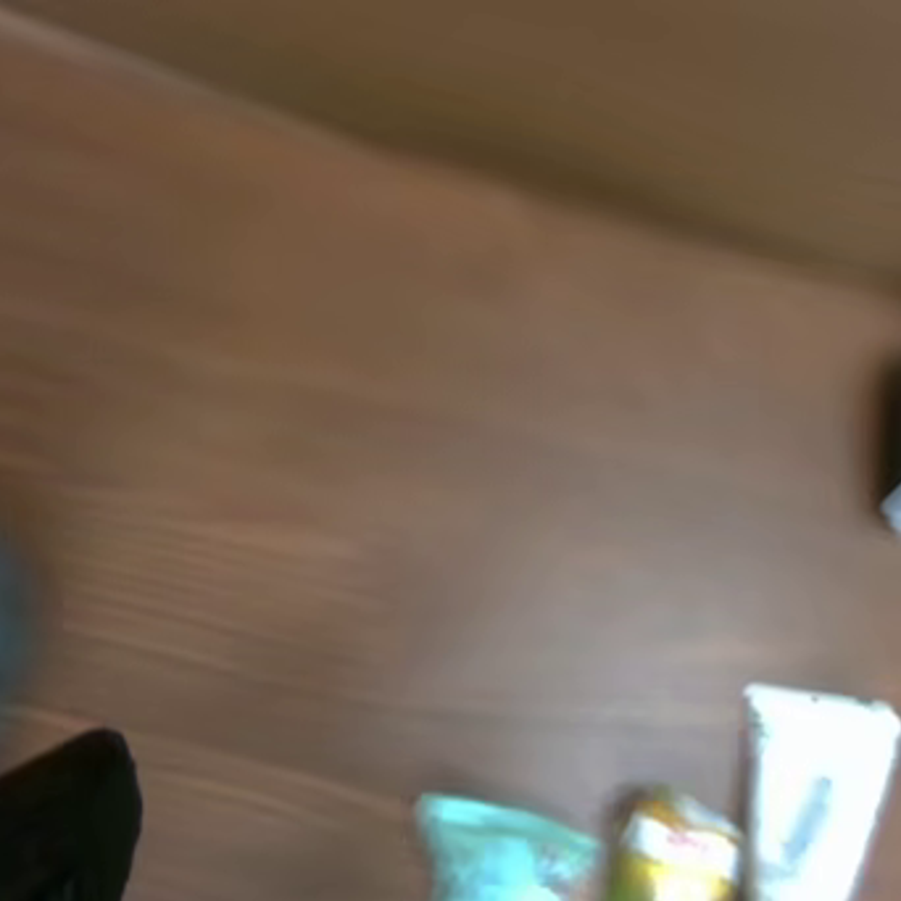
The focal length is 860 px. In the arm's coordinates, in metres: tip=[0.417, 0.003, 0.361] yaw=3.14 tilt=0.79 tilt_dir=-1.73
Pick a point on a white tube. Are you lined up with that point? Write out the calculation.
White tube: at (823, 736)
Spot straight below the gripper: (452, 766)
Gap right in the picture ≈ 0.192 m
Gap up in the picture ≈ 0.016 m
Picture right, in the arm's axes = (cos(yaw), sin(yaw)) = (cos(3.14), sin(3.14)) = (-1.000, 0.002)
Picture up, in the arm's axes = (-sin(yaw), cos(yaw)) = (-0.002, -1.000)
Move = gap right × picture right + gap up × picture up = 0.192 × (-1.000, 0.002) + 0.016 × (-0.002, -1.000) = (-0.192, -0.016) m
New position = tip + move = (0.417, 0.003) + (-0.192, -0.016) = (0.225, -0.013) m
Length of the move = √((-0.192)² + (-0.016)²) = 0.193 m
Lined up (within 0.02 m)? 0.193 ≥ 0.02, so no
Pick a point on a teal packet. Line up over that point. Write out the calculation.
Teal packet: at (512, 857)
Spot straight below the gripper: (452, 766)
Gap right in the picture ≈ 0.031 m
Gap up in the picture ≈ -0.042 m
Picture right, in the arm's axes = (cos(yaw), sin(yaw)) = (cos(3.14), sin(3.14)) = (-1.000, 0.002)
Picture up, in the arm's axes = (-sin(yaw), cos(yaw)) = (-0.002, -1.000)
Move = gap right × picture right + gap up × picture up = 0.031 × (-1.000, 0.002) + (-0.042) × (-0.002, -1.000) = (-0.031, 0.042) m
New position = tip + move = (0.417, 0.003) + (-0.031, 0.042) = (0.386, 0.045) m
Length of the move = √((-0.031)² + 0.042²) = 0.052 m
Lined up before the move (within 0.02 m)? 0.052 ≥ 0.02, so no
